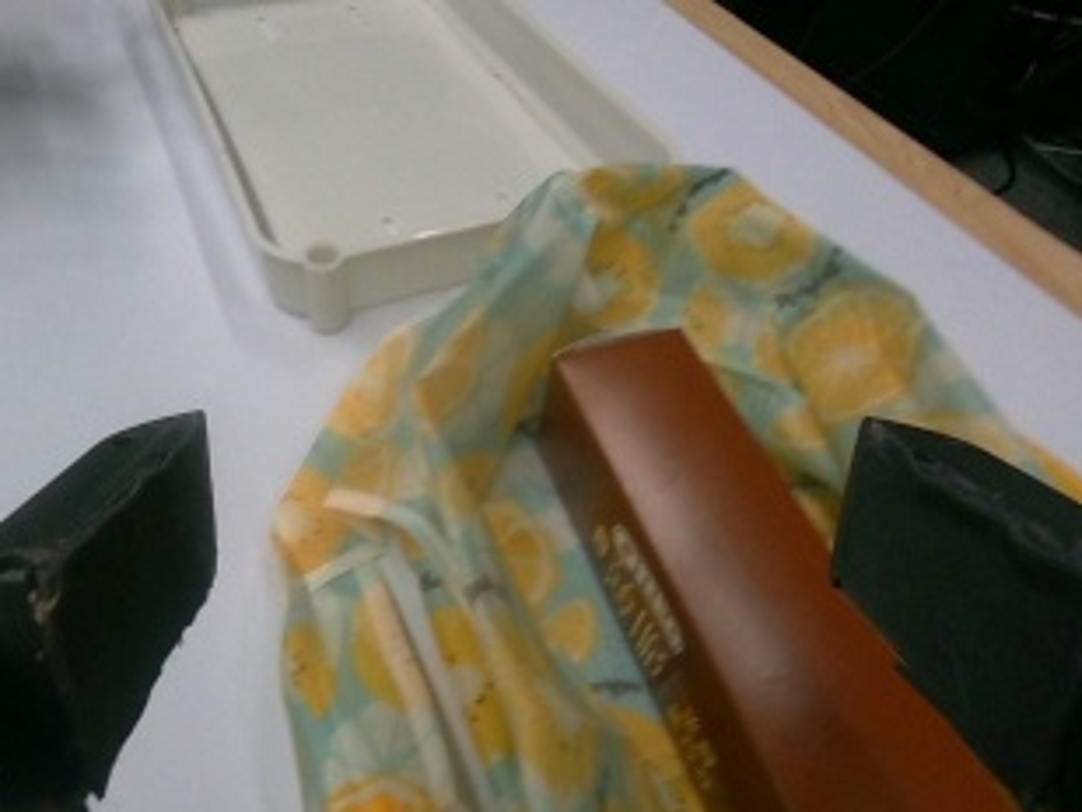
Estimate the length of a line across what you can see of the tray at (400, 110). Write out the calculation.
Physical size ≈ 19.8 cm
Opposite edges: (230, 172), (552, 43)
Size in pixels = √((552 − 230)² + (172 − 43)²) = 347 px
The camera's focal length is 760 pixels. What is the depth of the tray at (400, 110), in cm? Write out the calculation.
Distance from the camera = focal length × physical size ÷ size in pixels = 760 × 19.8 ÷ 347 = 43.4 cm
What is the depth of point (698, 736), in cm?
20.7
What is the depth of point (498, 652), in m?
0.169
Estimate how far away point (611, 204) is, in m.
0.284
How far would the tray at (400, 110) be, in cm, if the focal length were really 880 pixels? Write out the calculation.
Distance from the camera = focal length × physical size ÷ size in pixels = 880 × 19.8 ÷ 347 = 50.2 cm
